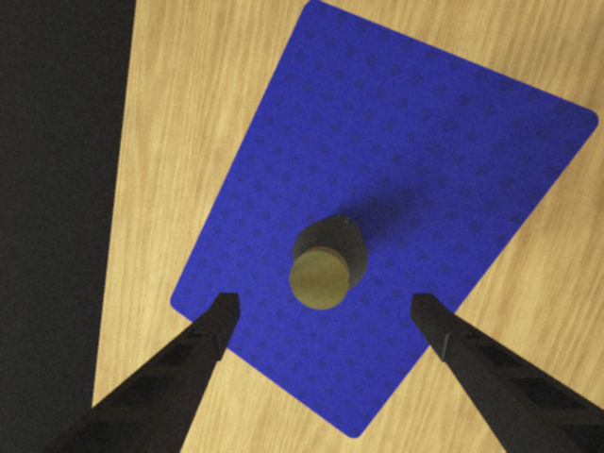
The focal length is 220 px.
For alignment with the surface at 160,53, would you move the gripper left or right?

Hmm, left.

Is the surface at 206,210 right of the gripper or left of it?

Pretty sure it's left.

Is the gripper pointing at the bottle tightly enough, meaning within 0.024 metres?

Yep.

vertical distance from gripper axis to the surface at 160,53 (tool frame) (metres)?

About 0.215 metres up.

Figure out the distance from the fingertips to the surface at 391,446. Report lengths in metres.

It's 0.331 metres.

